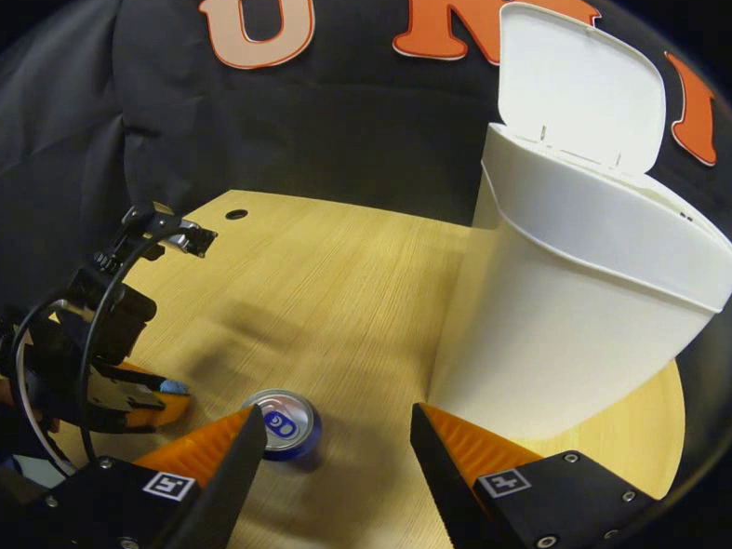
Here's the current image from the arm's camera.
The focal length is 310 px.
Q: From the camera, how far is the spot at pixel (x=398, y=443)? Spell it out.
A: Twenty-four centimetres.
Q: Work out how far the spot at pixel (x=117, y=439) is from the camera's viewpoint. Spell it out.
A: Nineteen centimetres.
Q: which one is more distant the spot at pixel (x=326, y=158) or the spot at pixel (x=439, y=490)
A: The spot at pixel (x=326, y=158).
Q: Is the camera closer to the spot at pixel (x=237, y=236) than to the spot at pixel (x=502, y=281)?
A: No.
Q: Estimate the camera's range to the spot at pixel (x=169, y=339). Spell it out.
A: Thirty-three centimetres.
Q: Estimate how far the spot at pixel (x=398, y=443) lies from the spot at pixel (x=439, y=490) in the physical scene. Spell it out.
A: Eighteen centimetres.
